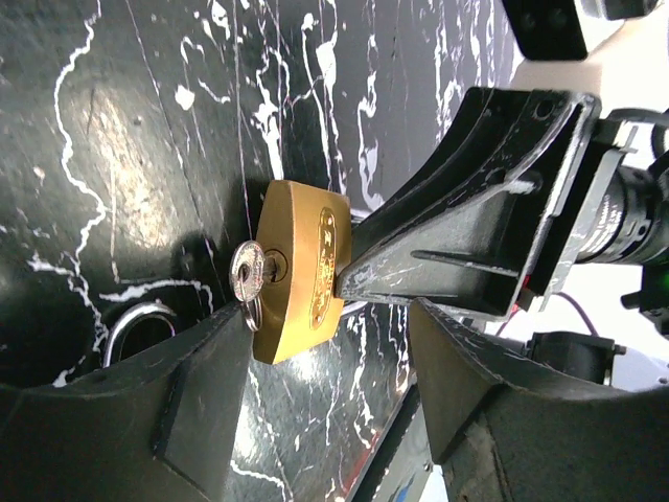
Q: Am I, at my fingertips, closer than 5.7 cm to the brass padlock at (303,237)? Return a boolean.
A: true
